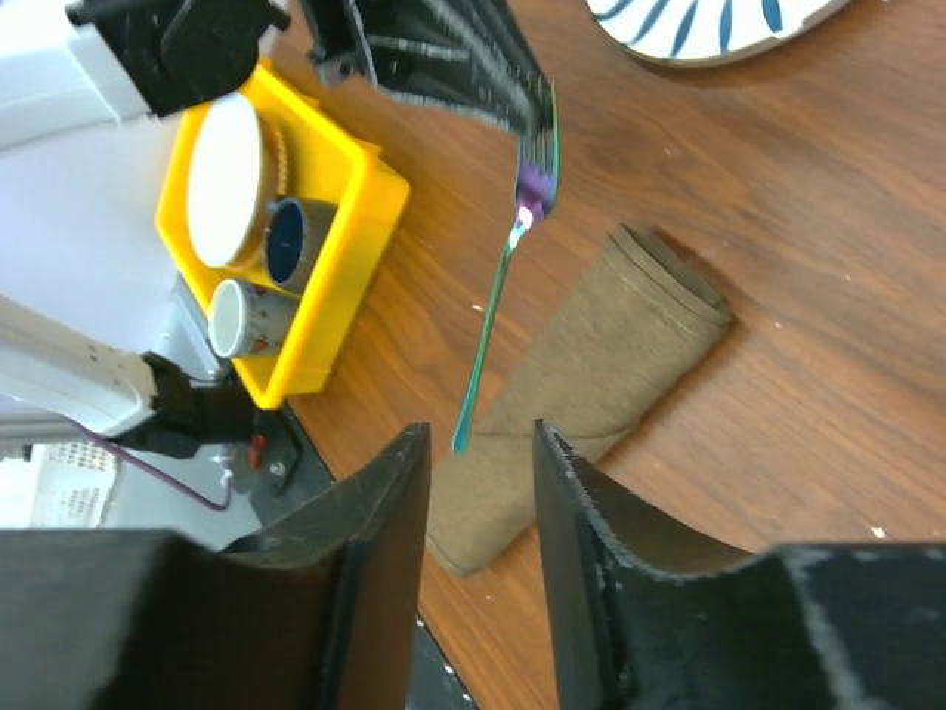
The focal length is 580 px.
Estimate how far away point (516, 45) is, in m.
0.206
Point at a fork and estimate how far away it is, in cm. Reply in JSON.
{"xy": [537, 181], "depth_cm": 23.2}
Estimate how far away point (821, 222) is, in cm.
28.1
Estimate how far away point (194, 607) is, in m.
0.036
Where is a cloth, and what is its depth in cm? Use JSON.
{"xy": [642, 317], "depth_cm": 31.2}
